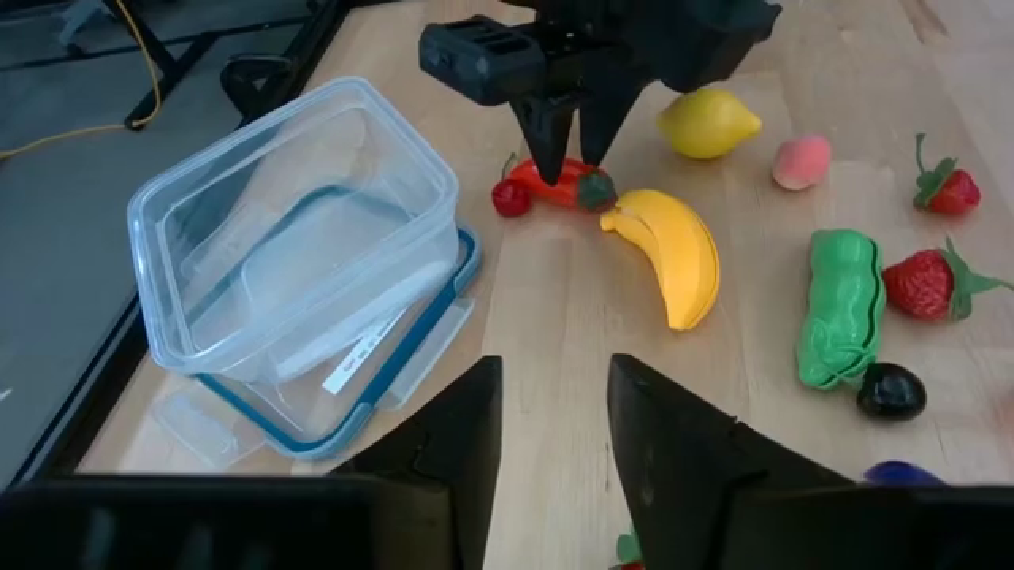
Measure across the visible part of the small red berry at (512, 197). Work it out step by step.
Physical span ≈ 2.6 cm
Edge pixels: (491, 197), (531, 197)
Span in the image = 531 - 491 = 40 px
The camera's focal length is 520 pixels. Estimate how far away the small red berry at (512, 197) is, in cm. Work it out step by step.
Distance from the camera = focal length · physical span / span in the image = 520 · 2.6 / 40 = 33.8 cm
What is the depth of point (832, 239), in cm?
26.1
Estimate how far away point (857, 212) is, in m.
0.29
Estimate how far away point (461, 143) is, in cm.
40.6
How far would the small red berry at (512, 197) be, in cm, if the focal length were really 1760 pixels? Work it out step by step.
Distance from the camera = focal length · physical span / span in the image = 1760 · 2.6 / 40 = 114.4 cm
